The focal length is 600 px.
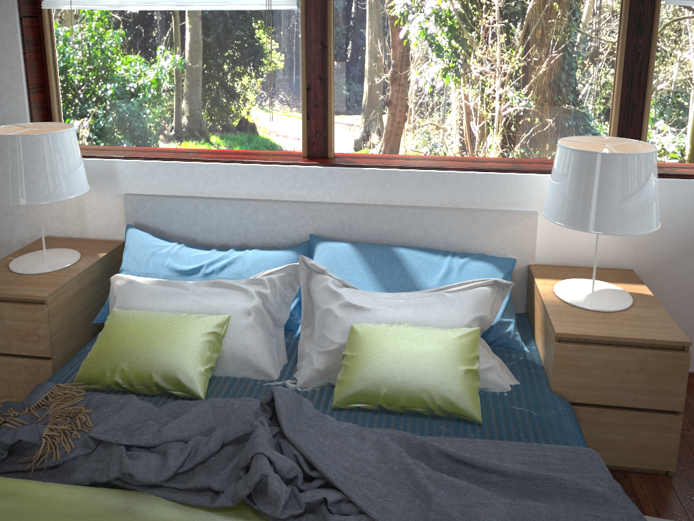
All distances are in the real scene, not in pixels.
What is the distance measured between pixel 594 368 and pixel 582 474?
546 millimetres

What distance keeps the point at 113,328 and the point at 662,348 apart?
187 centimetres

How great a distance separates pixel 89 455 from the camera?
1.74 metres

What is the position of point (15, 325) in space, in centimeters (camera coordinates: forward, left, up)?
(239, 128, -25)

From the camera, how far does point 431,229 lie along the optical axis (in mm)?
2625

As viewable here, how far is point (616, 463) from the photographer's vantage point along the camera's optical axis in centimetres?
222

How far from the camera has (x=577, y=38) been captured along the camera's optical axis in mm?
2402

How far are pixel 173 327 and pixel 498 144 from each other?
155 cm

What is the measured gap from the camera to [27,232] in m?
2.97

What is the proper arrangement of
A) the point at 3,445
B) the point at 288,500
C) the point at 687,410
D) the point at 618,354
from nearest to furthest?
the point at 288,500
the point at 3,445
the point at 618,354
the point at 687,410

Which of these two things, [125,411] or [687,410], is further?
[687,410]

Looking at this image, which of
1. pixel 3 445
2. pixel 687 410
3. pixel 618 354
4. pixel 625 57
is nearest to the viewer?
pixel 3 445

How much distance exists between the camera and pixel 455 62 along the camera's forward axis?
98.8 inches

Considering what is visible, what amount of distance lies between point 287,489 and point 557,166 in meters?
1.40

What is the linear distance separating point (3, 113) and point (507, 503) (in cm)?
266

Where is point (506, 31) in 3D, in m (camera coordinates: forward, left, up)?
(2.43, -0.68, 0.97)

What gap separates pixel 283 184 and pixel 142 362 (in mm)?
988

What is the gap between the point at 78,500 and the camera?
5.26 ft

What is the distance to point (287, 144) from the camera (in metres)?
2.76

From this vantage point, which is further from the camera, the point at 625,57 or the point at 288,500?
the point at 625,57

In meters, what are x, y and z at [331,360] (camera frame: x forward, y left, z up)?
(2.14, 0.05, -0.34)

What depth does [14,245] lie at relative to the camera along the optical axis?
3006mm

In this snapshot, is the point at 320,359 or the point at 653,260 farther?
the point at 653,260
